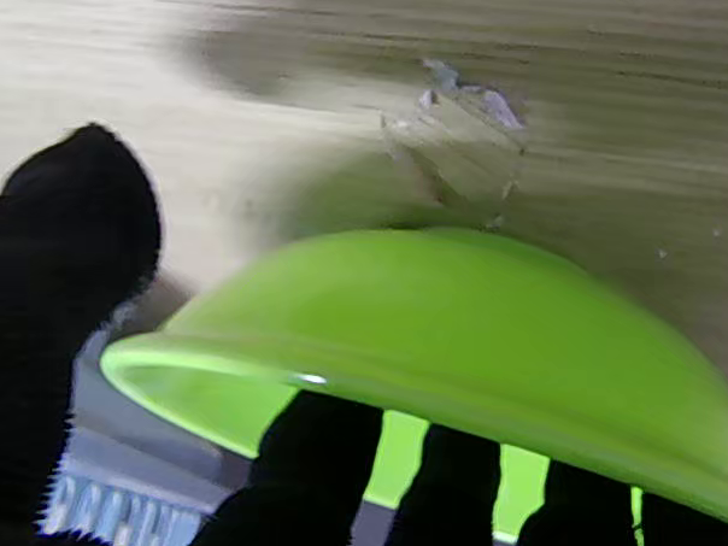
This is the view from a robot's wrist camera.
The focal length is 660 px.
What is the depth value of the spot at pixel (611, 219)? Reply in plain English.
The camera sees the spot at pixel (611, 219) at a depth of 12 centimeters.
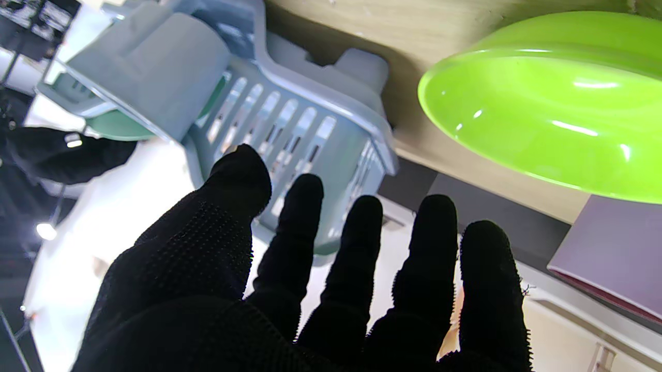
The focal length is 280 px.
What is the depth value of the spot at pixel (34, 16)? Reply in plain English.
The camera sees the spot at pixel (34, 16) at a depth of 244 centimeters.
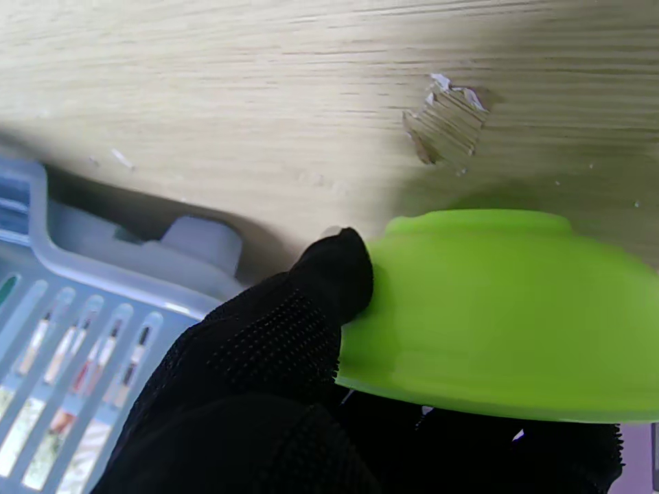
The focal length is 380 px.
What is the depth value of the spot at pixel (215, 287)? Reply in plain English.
The camera sees the spot at pixel (215, 287) at a depth of 23 centimeters.
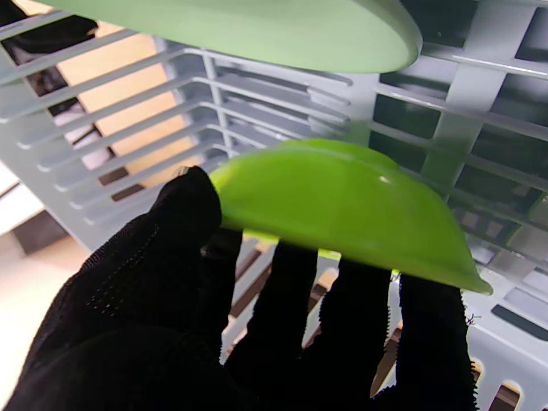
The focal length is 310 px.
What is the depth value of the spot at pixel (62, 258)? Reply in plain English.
The camera sees the spot at pixel (62, 258) at a depth of 62 centimeters.
